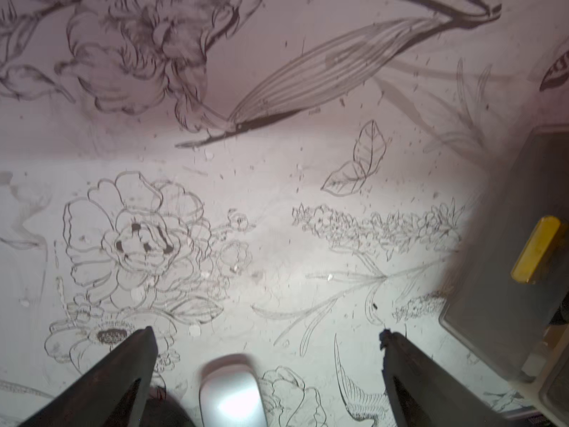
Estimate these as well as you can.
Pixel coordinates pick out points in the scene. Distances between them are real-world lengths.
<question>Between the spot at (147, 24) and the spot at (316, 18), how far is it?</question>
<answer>Measured point to point, the spot at (316, 18) and the spot at (147, 24) are 4.5 inches apart.</answer>
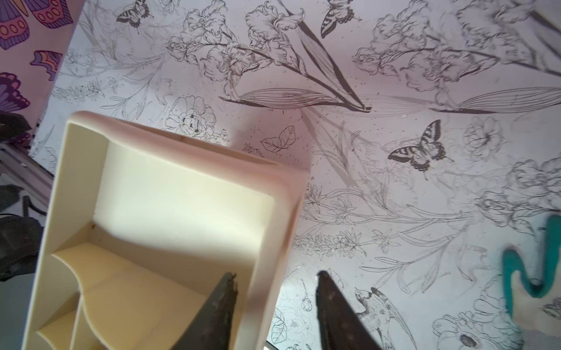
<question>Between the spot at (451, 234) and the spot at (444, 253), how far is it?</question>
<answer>Measured point to point, the spot at (444, 253) and the spot at (451, 234) are 1.2 inches apart.</answer>
